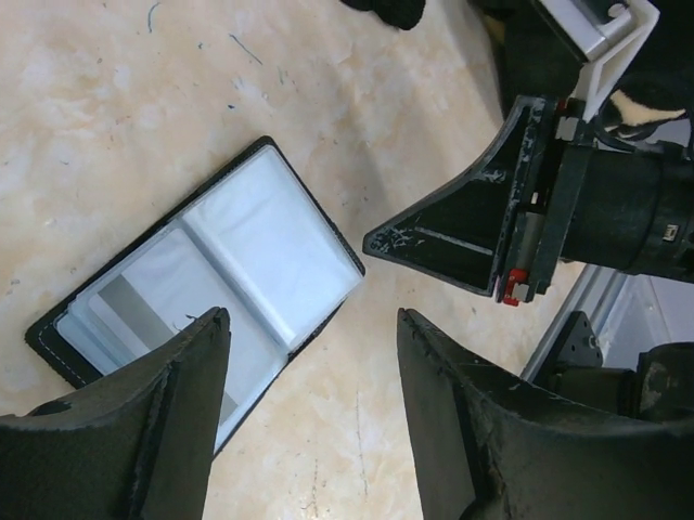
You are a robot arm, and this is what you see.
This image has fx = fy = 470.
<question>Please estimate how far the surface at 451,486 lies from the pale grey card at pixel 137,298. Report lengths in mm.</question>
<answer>approx 158 mm</answer>
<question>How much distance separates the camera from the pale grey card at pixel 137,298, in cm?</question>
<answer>20.0 cm.</answer>
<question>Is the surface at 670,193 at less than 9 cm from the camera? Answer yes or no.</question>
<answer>no</answer>
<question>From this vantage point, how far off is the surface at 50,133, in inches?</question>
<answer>Depth: 7.6 in.</answer>
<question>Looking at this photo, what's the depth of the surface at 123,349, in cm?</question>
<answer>19.5 cm or so.</answer>
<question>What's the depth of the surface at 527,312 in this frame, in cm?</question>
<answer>45.0 cm, roughly.</answer>
